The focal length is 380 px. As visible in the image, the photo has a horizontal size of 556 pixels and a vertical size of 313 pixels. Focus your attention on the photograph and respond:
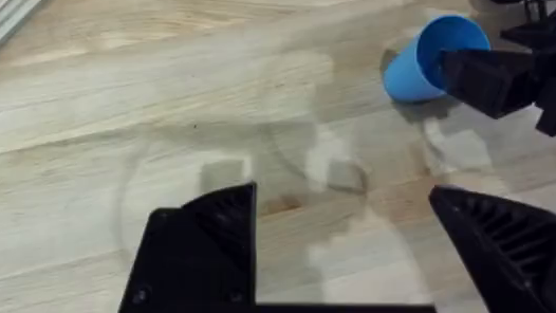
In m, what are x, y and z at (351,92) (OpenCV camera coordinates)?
(0.089, -0.077, 0.476)

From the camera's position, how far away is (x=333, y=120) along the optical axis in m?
0.472

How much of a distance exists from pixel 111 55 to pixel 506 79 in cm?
39.9

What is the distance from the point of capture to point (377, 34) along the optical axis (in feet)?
1.588

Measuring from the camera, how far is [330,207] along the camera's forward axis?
0.465 metres

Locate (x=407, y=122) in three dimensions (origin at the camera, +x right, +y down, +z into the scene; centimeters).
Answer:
(15.8, -4.2, 48.2)

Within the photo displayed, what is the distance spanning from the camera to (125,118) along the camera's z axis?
44.4cm

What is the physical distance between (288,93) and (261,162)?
3.49 inches

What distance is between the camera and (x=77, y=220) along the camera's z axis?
431 mm

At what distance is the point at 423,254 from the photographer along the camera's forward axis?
18.69 inches

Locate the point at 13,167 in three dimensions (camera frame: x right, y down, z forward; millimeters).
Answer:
(-304, 13, 427)

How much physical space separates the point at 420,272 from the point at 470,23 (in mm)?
282

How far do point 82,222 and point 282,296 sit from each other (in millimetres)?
249

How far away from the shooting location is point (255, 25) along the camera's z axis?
0.468 m

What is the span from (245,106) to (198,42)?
0.309 feet

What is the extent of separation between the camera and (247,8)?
46.8 cm

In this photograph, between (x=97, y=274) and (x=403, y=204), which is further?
(x=403, y=204)

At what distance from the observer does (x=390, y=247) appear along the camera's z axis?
470mm

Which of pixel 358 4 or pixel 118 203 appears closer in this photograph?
pixel 118 203

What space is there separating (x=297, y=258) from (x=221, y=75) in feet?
0.774

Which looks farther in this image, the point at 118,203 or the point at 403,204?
the point at 403,204
